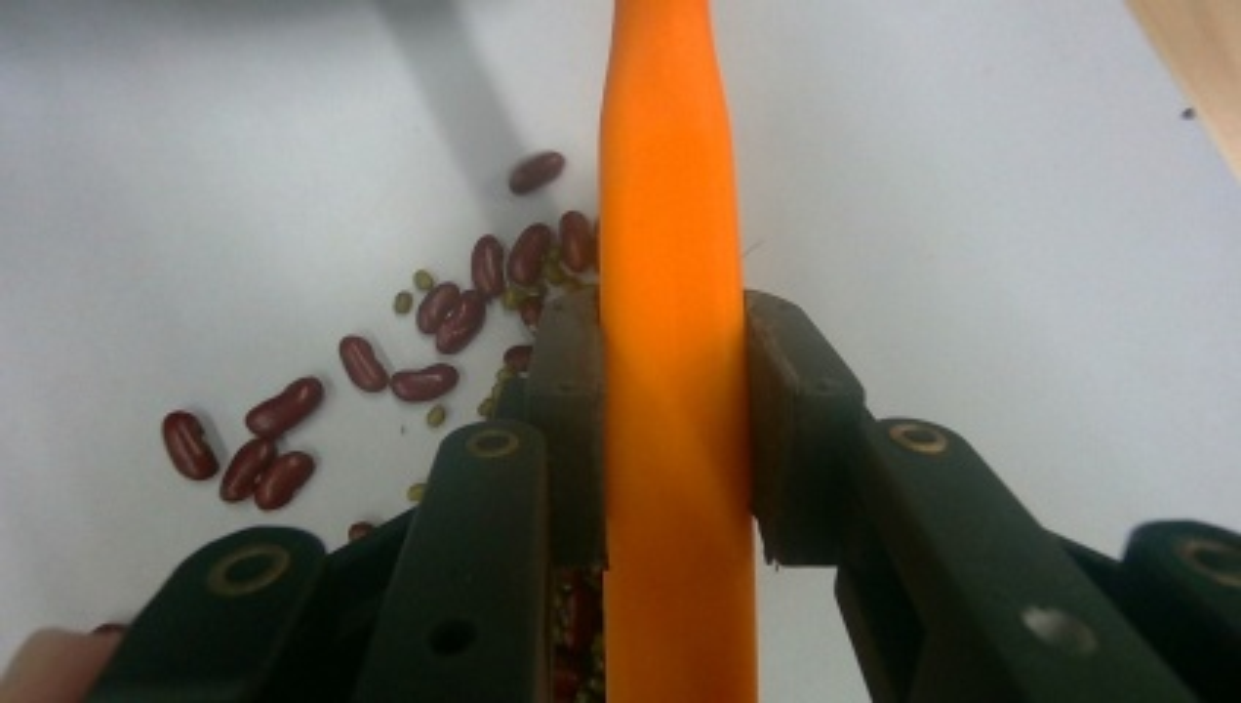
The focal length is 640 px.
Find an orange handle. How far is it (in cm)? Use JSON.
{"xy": [677, 578], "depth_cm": 8.0}
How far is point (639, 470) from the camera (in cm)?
8.2
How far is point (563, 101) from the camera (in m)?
0.18
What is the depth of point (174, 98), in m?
0.15
